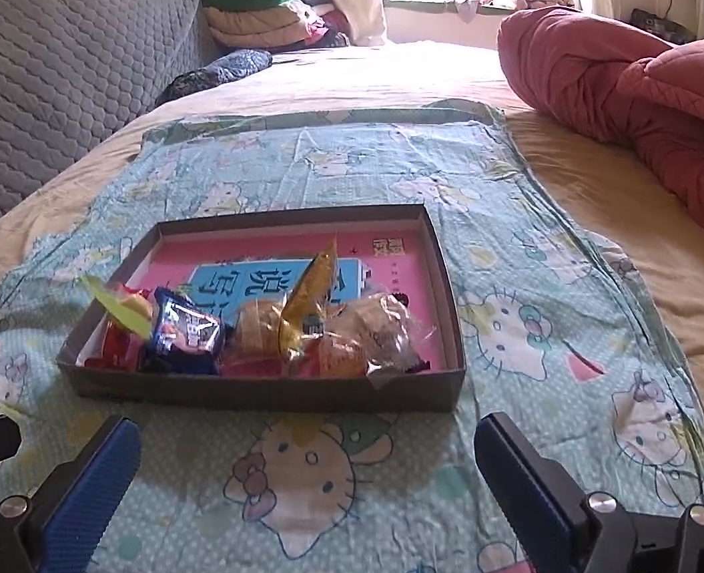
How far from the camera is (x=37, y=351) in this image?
30.4 cm

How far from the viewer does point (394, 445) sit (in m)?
0.237

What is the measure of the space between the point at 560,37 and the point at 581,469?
2.465 feet

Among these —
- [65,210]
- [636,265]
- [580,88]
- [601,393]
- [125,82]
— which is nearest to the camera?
[601,393]

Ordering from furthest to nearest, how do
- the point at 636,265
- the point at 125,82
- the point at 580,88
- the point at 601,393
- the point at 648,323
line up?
the point at 125,82 → the point at 580,88 → the point at 636,265 → the point at 648,323 → the point at 601,393

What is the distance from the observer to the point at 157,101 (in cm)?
113.7

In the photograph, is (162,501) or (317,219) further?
(317,219)

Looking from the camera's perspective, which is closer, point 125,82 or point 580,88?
point 580,88

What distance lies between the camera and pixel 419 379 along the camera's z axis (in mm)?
241

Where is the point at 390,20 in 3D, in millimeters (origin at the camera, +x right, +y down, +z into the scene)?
(312, -1836, 2403)

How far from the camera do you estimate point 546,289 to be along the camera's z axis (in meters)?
0.353

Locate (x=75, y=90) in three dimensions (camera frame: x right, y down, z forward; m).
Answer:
(-0.680, -0.507, 0.772)

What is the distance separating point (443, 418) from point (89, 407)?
0.260 metres

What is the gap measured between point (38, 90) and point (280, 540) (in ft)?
3.276

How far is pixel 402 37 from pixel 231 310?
278.2 cm

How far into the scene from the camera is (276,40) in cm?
164.5

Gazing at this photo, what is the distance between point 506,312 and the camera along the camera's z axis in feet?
1.092

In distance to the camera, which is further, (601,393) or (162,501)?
(601,393)

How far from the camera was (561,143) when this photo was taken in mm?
648

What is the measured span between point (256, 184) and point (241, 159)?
0.107 m

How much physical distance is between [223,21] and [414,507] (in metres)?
2.042

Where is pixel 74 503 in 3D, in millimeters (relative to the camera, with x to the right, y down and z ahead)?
(-58, 47, 64)

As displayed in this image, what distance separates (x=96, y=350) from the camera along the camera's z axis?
11.91 inches
